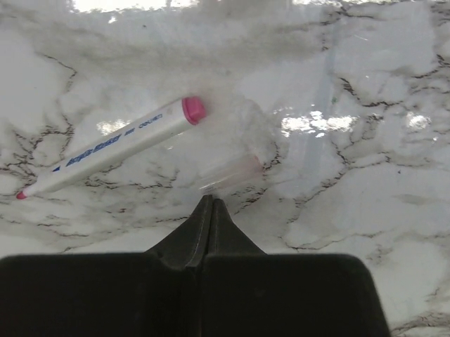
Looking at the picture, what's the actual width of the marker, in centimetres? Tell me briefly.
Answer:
Around 1.3 centimetres, I'd say.
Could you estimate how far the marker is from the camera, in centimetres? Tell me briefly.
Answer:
11.8 centimetres from the camera.
